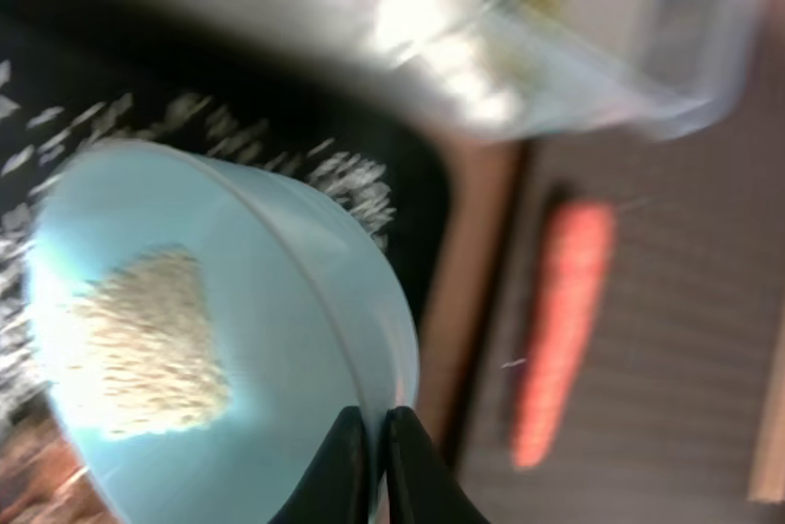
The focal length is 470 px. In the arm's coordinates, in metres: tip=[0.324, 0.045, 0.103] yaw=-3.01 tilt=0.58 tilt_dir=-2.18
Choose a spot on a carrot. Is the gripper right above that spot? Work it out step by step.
Carrot: at (564, 335)
Where the gripper would land: (266, 333)
Offset right in the picture: about 0.136 m
Offset up in the picture: about -0.006 m
Picture right, in the arm's axes = (cos(yaw), sin(yaw)) = (cos(-3.01), sin(-3.01)) = (-0.991, -0.131)
Picture up, in the arm's axes = (-sin(yaw), cos(yaw)) = (0.131, -0.991)
Move = offset right * picture right + offset up * picture up = 0.136 * (-0.991, -0.131) + (-0.006) * (0.131, -0.991) = (-0.136, -0.012) m
New position = tip + move = (0.324, 0.045) + (-0.136, -0.012) = (0.188, 0.033) m
Length of the move = sqrt((-0.136)^2 + (-0.012)^2) = 0.137 m
Lined up (within 0.02 m)? 0.137 >= 0.02, so no
